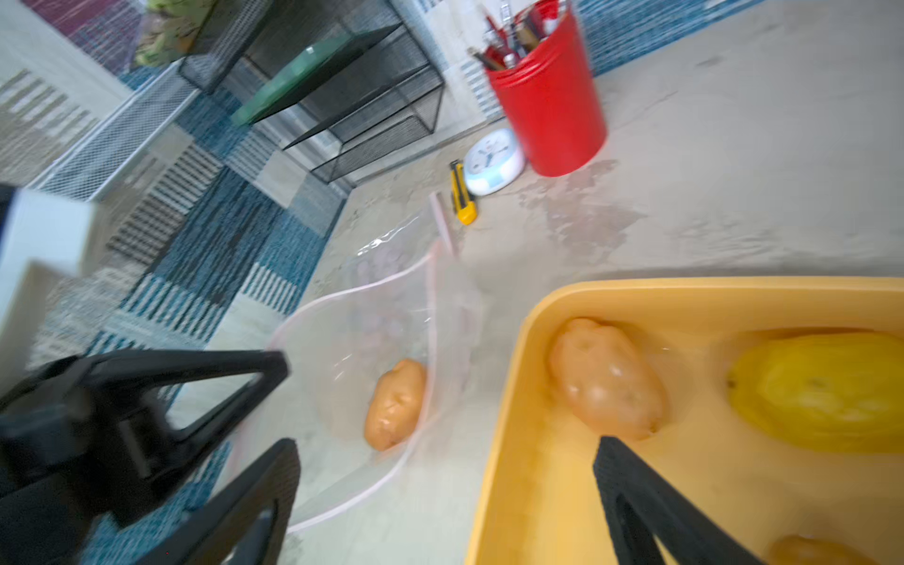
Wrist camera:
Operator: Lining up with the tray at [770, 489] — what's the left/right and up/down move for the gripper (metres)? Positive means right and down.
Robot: (0.20, 0.11)
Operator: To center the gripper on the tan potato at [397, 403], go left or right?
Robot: left
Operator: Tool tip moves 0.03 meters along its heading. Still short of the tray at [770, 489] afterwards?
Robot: Yes
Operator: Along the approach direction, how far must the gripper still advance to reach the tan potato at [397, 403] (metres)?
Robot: 0.18
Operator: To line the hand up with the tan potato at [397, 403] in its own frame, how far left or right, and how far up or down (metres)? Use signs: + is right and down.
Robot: (-0.05, 0.16)
